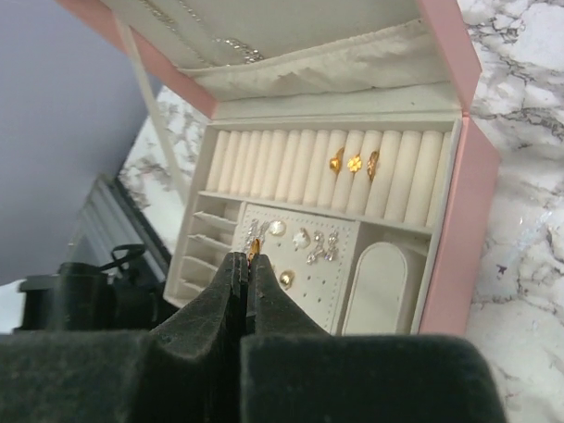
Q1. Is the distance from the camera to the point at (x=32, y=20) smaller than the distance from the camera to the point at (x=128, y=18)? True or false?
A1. false

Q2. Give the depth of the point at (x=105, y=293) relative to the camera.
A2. about 42.5 cm

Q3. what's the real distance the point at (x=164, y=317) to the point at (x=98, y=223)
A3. about 26.3 cm

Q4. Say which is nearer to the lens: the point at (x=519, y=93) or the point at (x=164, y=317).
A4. the point at (x=519, y=93)

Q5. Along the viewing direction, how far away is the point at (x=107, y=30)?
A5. about 28.9 cm

